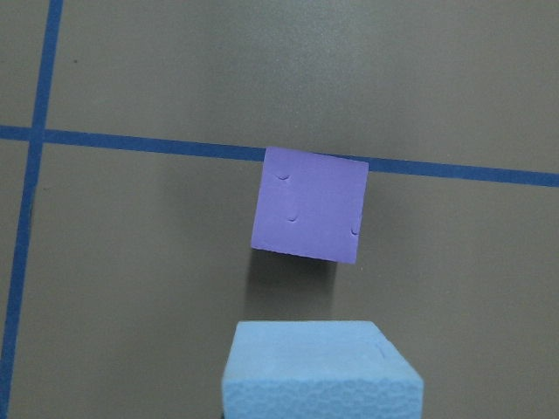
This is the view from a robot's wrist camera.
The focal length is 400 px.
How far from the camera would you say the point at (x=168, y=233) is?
29.1 cm.
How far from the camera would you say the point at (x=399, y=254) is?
29.3 cm.
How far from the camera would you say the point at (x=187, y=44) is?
30.0 cm.
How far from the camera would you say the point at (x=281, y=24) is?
30.2 cm.
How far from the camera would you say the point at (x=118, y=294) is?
28.7 cm.
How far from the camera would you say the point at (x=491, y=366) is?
28.9 cm.
